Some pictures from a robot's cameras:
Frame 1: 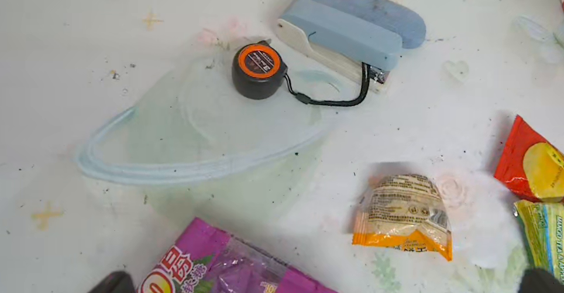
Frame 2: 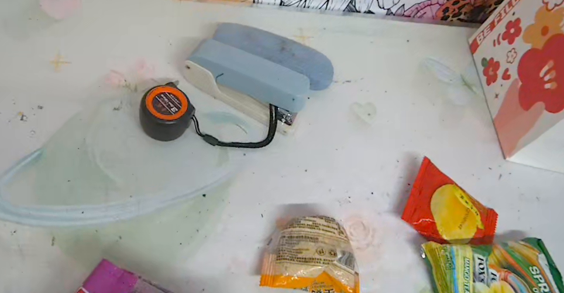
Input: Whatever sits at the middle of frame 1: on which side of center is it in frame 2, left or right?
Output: Left.
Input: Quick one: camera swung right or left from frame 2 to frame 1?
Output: Left.
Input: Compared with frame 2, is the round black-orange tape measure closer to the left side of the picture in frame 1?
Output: No.
